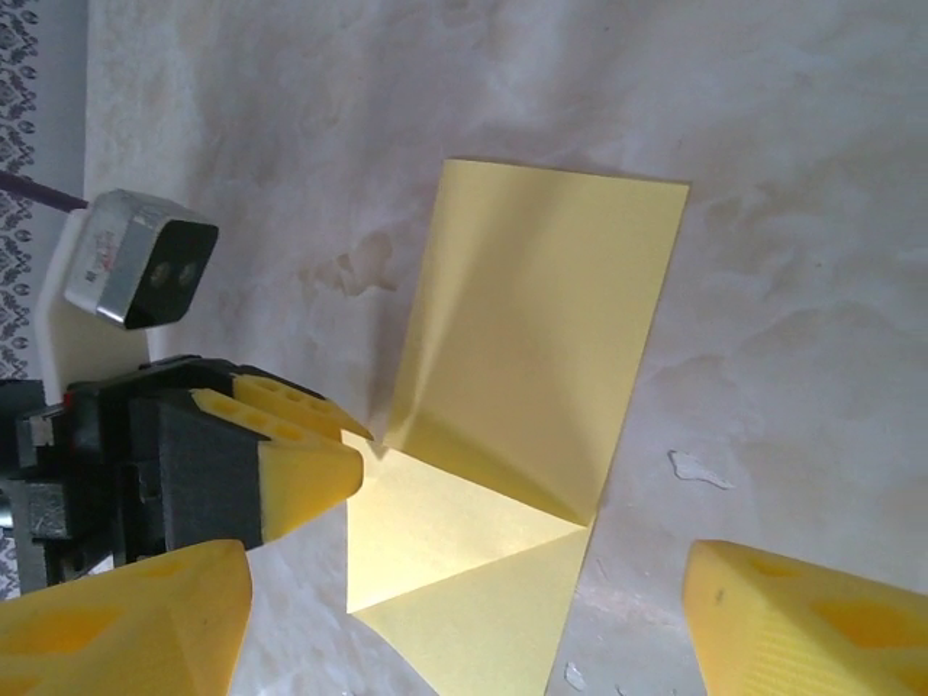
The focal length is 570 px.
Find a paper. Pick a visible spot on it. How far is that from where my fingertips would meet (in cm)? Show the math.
Where the fingertips would meet: at (468, 569), depth ~ 9.3 cm
Paper: at (471, 514), depth ~ 20.7 cm
Ahead = object depth - fingertip depth = 20.7 - 9.3 = 11.4 cm
Right of the fingertips ~ 0.2 cm
Down from the fingertips ~ 2.2 cm
Total distance = sqrt(ahead**2 + right**2 + down**2) = sqrt(11.4**2 + 0.2**2 + 2.2**2) = 11.6 cm
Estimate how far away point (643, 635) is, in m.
0.16
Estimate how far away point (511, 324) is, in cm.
19.5
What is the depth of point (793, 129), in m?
0.14
